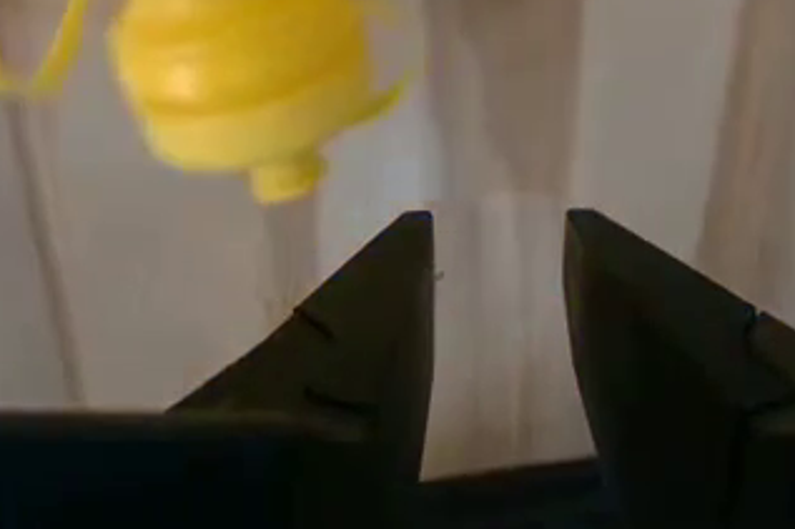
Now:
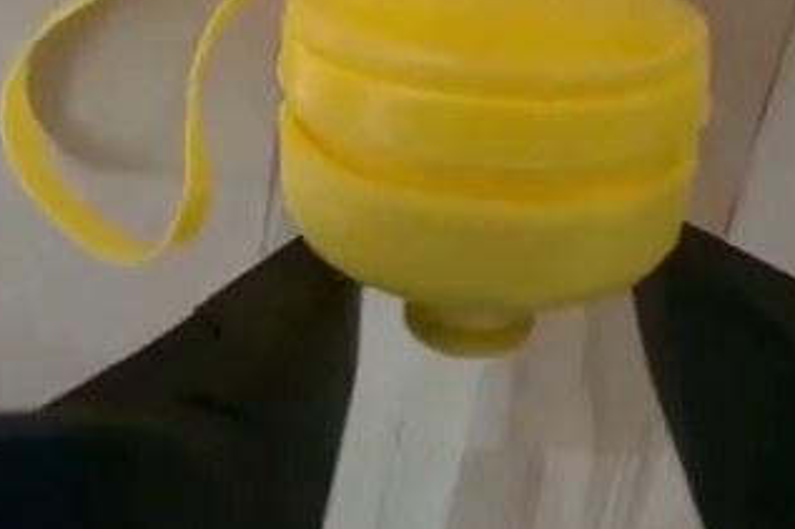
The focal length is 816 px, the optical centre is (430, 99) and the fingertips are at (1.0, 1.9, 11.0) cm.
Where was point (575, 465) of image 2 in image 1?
[501, 203]
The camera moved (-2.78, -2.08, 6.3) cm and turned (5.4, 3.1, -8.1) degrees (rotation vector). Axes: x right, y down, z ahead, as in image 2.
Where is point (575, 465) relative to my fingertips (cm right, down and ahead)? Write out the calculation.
Same point in image 1: (501, 203)
Lens distortion: small
Without the rotation = (501, 203) rotated by (-5.4, -3.1, 8.1) degrees = (437, 288)
Disparity in y = 288 - 465 = -177 px
Pixels from centre = 288 - 99 = 189 px
Depth = (focal length × move down - pixels from centre × move ahead) / disparity = (816 × (-2.08) - 189 × 6.3) / (-177) = (-1697.28 - 1190.7) / (-177) = -2887.98 / (-177) = 16.3 cm
Right of the camera = (x - centre x) × depth / focal length = (575 - 430) × 16.3 / 816 = 2.9 cm
Down from the camera = (y - centre y) × depth / focal length = (465 - 99) × 16.3 / 816 = 7.3 cm
Offset = (right, down, depth) - fingertips = (2.9, 7.3, 16.3) - (1.0, 1.9, 11.0) = (1.9, 5.4, 5.3) cm
If I closed now, would that point be between the fingertips? no
